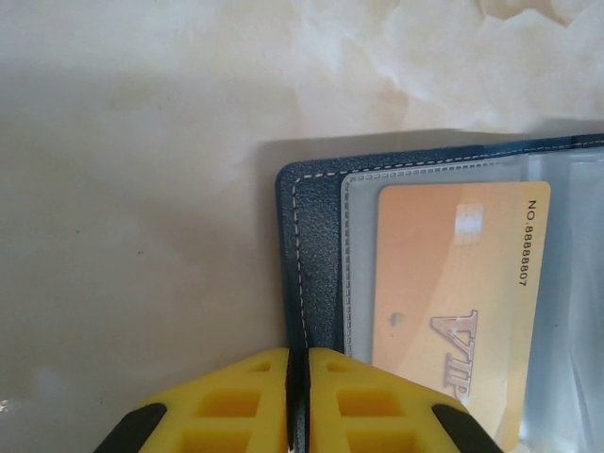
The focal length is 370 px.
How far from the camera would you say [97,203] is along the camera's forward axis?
7.3 cm

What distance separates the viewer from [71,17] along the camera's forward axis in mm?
66

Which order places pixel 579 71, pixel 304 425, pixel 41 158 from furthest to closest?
pixel 579 71
pixel 304 425
pixel 41 158

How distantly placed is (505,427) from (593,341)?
5.1 cm

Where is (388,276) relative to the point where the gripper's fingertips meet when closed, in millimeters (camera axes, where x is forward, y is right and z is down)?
(1, 23, -22)

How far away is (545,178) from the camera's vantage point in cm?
11.3

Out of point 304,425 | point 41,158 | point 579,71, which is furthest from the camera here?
point 579,71

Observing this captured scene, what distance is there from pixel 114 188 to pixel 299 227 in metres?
0.040

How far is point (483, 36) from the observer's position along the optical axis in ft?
0.335

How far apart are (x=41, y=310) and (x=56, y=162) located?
1.13 inches

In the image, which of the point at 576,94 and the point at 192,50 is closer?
the point at 192,50

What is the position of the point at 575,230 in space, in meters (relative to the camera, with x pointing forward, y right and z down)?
(0.124, 0.095, 0.000)

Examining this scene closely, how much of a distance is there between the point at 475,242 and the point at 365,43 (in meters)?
0.059

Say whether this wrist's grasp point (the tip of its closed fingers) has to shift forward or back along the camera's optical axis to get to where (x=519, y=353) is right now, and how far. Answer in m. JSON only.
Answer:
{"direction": "forward", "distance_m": 0.019}

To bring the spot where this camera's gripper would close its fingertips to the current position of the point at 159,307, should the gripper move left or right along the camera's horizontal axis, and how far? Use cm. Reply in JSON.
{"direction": "left", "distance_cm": 3.0}

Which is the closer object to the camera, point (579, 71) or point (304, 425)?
point (304, 425)

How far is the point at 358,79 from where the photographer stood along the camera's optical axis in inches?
3.53

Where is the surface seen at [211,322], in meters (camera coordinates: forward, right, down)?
(0.085, -0.019, 0.021)

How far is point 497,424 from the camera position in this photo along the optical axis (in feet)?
0.381

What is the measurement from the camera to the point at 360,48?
3.49 inches

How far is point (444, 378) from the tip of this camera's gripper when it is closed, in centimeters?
4.4

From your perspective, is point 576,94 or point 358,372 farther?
point 576,94

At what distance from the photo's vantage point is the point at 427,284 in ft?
0.321

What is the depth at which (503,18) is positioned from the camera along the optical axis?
104 millimetres

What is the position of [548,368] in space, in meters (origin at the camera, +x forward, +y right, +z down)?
(0.129, 0.089, 0.049)

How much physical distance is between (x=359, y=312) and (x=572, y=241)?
85 mm

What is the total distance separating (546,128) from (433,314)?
72 mm
